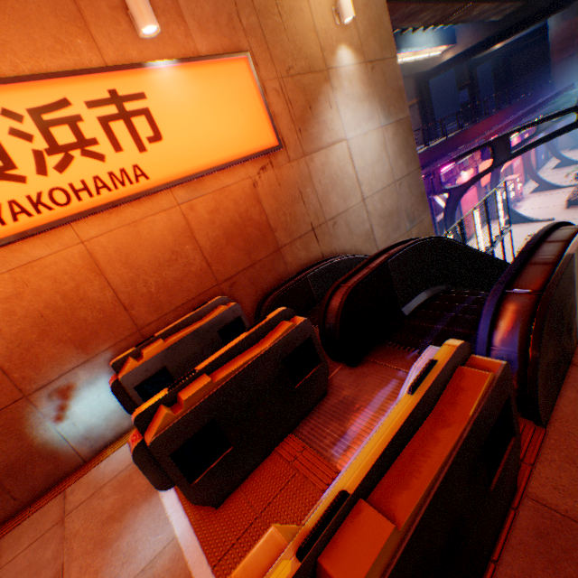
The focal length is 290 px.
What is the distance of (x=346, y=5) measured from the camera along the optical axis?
6.19 metres

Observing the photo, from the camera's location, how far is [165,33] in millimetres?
4500

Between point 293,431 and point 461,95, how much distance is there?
53.2 m

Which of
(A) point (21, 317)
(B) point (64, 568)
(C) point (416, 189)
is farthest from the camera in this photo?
(C) point (416, 189)

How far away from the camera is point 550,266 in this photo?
2613 millimetres

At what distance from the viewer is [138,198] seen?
4.24 m

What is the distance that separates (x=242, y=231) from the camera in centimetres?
549

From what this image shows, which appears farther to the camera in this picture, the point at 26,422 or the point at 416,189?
the point at 416,189

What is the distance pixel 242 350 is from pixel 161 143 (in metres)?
3.45

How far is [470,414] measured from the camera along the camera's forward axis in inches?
61.5

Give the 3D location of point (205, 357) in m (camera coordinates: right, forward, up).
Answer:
(-1.30, 4.50, -1.06)

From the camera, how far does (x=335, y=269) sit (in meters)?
6.33

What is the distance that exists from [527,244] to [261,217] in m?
4.18

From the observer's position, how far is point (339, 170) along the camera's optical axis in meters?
6.91

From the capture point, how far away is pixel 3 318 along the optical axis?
142 inches

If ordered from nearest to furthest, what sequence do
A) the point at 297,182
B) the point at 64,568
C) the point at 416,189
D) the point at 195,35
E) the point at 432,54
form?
the point at 64,568 → the point at 195,35 → the point at 297,182 → the point at 416,189 → the point at 432,54

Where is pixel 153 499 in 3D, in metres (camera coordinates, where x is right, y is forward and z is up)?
(-1.49, 3.19, -2.32)

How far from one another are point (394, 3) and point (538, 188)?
65.0ft

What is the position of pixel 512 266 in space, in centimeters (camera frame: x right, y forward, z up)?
(210, 272, 21)

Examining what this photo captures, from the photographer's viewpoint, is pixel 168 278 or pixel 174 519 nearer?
pixel 174 519

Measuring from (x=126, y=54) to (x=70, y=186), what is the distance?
2.18 m

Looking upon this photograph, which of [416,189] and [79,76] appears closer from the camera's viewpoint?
[79,76]

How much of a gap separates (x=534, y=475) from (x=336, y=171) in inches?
250
